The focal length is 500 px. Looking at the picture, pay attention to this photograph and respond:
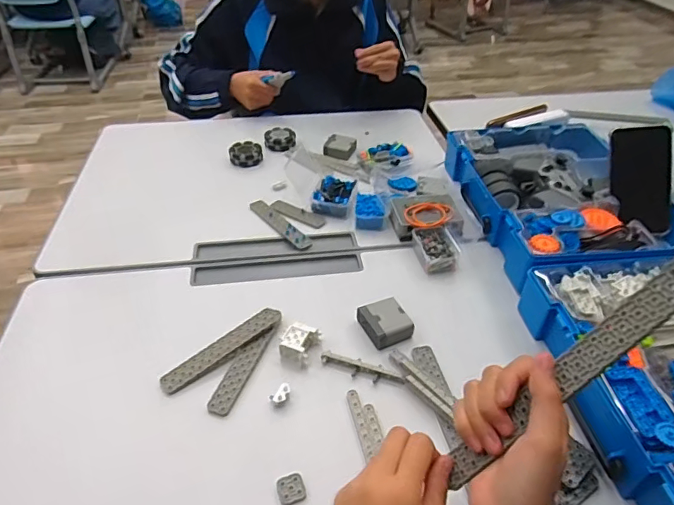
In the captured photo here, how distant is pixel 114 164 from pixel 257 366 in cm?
56.4

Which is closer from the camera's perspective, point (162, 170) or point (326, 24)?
point (162, 170)

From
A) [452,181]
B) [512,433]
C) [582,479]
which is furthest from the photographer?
[452,181]

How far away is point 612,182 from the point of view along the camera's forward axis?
768 millimetres

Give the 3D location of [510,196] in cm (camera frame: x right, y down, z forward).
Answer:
(26.7, -8.7, 77.3)

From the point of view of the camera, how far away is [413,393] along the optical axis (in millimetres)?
543

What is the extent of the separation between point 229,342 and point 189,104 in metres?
0.776

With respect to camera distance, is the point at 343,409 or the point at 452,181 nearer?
the point at 343,409

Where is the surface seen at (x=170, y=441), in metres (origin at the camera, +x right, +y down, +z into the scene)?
(-0.172, 0.195, 0.513)

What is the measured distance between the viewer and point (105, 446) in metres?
0.516

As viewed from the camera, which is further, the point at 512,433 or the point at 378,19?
the point at 378,19

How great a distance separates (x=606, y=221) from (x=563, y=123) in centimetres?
31.7

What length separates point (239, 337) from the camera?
597mm

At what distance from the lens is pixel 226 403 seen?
1.774ft

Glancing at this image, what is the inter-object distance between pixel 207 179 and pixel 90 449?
0.511 metres

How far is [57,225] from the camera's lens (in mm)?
782

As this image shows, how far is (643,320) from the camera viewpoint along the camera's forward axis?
31.5 cm

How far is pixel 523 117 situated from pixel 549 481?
79.4cm

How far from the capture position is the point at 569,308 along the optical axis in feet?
1.872

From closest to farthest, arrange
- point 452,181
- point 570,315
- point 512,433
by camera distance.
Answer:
point 512,433
point 570,315
point 452,181

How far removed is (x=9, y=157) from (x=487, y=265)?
235.8 cm

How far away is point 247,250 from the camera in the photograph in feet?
2.449

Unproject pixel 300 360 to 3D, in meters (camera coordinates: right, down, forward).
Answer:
(-0.042, 0.125, 0.577)
